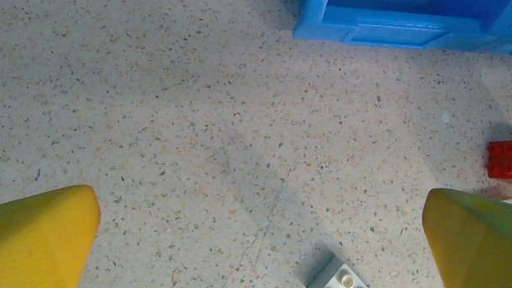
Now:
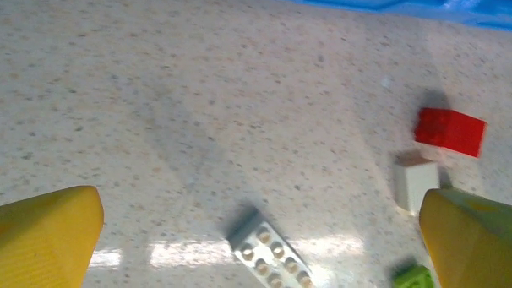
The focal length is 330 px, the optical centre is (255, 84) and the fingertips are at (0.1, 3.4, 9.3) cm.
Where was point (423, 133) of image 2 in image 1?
[496, 167]
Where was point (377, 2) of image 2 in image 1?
[422, 37]
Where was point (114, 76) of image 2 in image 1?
[193, 123]
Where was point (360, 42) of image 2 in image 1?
[414, 81]
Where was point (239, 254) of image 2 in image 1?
out of view
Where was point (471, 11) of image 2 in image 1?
out of view
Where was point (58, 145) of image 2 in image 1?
[145, 189]
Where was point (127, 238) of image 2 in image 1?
[206, 284]
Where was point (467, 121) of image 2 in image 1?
out of view
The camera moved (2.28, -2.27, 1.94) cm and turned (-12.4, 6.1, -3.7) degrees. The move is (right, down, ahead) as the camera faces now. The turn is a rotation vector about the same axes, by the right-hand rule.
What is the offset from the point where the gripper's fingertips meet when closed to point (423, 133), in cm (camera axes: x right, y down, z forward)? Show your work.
In image 1: (496, 167)
Lens distortion: small
With the camera's turn undone = (496, 167) rotated by (12.4, -6.1, 3.7) degrees = (436, 104)
Parallax in y = 104 - 133 = -29 px
Pixels from centre = 104 - 84 = 20 px
Depth = (focal length × move down - pixels from centre × move ahead) / parallax = (330 × (-2.27) - 20 × 1.94) / (-29) = (-749.1 - 38.8) / (-29) = -787.9 / (-29) = 27.2 cm
Right of the camera ≈ 14.0 cm
Down from the camera ≈ 4.0 cm
From the fingertips = (right, down, depth) - fingertips = (14.0, 4.0, 27.2) - (0.1, 3.4, 9.3) = (13.9, 0.6, 17.9) cm
Between the fingers? no
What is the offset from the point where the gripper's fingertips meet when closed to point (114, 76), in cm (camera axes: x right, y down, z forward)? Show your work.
In image 1: (193, 123)
Lens distortion: small
With the camera's turn undone = (193, 123) rotated by (12.4, -6.1, 3.7) degrees = (156, 46)
Parallax in x = 156 - 114 = 42 px
Pixels from centre = 156 - 255 = -99 px
Depth = (focal length × move right - pixels from centre × move ahead) / parallax = (330 × 2.28 - (-99) × 1.94) / 42 = (752.4 - (-192.06)) / 42 = 944.46 / 42 = 22.5 cm
Right of the camera = (x - centre x) × depth / focal length = (114 - 255) × 22.5 / 330 = -9.6 cm
Down from the camera = (y - centre y) × depth / focal length = (76 - 84) × 22.5 / 330 = -0.5 cm
From the fingertips = (right, down, depth) - fingertips = (-9.6, -0.5, 22.5) - (0.1, 3.4, 9.3) = (-9.7, -3.9, 13.2) cm
Between the fingers? no
